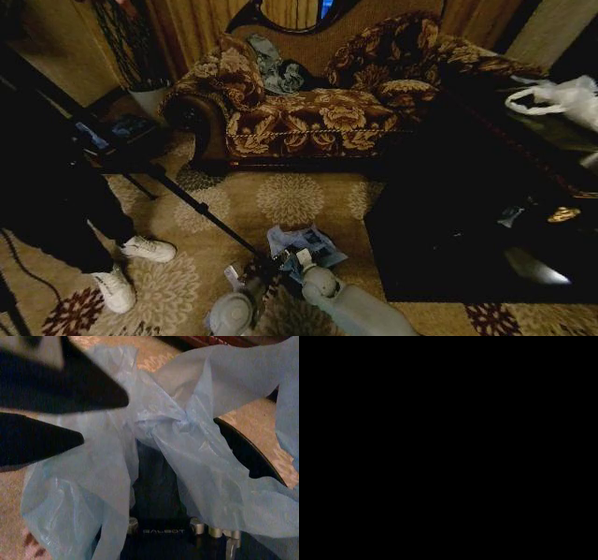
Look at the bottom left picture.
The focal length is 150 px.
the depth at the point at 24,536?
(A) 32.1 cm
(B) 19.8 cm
(A)

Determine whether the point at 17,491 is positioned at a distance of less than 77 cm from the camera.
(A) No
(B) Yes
(B)

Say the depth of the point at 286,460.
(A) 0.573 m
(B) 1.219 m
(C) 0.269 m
(A)

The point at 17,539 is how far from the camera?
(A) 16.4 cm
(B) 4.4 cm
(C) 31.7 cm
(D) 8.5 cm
(C)

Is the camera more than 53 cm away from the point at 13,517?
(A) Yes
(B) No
(B)

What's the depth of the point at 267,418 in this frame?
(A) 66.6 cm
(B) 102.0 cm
(A)

